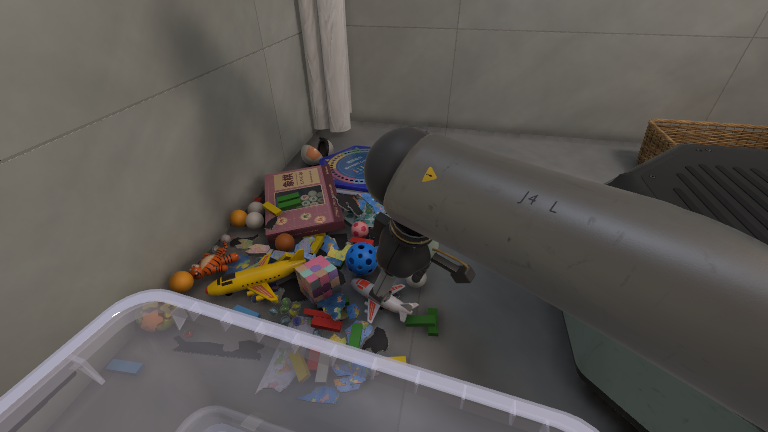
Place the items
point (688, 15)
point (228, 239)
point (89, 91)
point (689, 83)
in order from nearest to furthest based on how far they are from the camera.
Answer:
point (89, 91) → point (228, 239) → point (688, 15) → point (689, 83)

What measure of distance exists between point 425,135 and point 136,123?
49.8 cm

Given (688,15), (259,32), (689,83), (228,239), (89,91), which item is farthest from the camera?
(689,83)

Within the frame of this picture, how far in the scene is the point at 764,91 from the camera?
40.11 inches

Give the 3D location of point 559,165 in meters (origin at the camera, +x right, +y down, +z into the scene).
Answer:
(0.528, -0.152, 1.045)

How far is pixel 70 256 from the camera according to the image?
0.465 meters

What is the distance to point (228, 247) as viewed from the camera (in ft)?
2.469

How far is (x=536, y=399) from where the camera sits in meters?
0.492

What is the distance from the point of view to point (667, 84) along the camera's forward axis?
3.470 feet

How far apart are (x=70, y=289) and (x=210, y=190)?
304 mm

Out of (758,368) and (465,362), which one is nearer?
(758,368)

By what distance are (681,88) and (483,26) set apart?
0.630 metres

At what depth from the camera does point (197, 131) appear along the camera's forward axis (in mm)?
668

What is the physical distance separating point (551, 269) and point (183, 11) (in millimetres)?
716

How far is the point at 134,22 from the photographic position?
51.5cm

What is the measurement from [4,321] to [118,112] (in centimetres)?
29.7

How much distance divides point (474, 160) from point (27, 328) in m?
0.561

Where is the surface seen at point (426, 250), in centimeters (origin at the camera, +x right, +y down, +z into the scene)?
(5.4, 4.4, 44.0)

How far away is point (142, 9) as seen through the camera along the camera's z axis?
0.525 metres

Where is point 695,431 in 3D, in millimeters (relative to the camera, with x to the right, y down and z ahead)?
(323, 223, 360)

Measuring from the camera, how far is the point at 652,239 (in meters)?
0.145

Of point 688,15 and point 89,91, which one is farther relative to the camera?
point 688,15

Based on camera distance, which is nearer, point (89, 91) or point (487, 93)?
point (89, 91)
